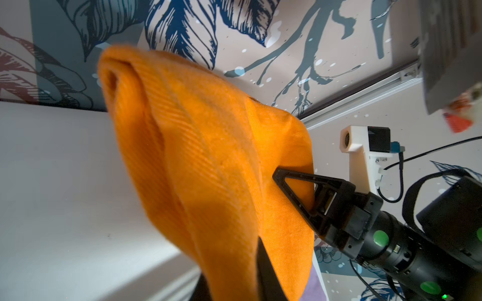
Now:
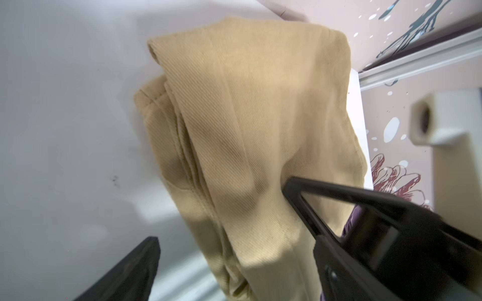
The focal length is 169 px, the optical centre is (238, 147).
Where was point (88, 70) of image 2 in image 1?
[101, 190]
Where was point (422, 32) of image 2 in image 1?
[306, 106]
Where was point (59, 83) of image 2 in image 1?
[90, 199]
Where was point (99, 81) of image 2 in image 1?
[105, 193]
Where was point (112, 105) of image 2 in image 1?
[111, 202]
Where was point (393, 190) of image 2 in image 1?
hidden
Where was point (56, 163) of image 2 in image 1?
[90, 231]
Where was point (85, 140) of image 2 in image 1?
[100, 219]
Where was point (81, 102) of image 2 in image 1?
[99, 204]
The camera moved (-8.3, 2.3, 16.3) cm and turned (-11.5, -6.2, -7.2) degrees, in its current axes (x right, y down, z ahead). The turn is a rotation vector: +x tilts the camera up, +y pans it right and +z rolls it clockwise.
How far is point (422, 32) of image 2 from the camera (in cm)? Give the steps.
Same point in image 1: (306, 106)
Lens distortion: small, but non-square pixels can throw off triangulation
Depth ≈ 37.6 cm
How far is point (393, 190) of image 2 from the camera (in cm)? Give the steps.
Same point in image 1: hidden, so can't triangulate
Depth ≈ 47.2 cm
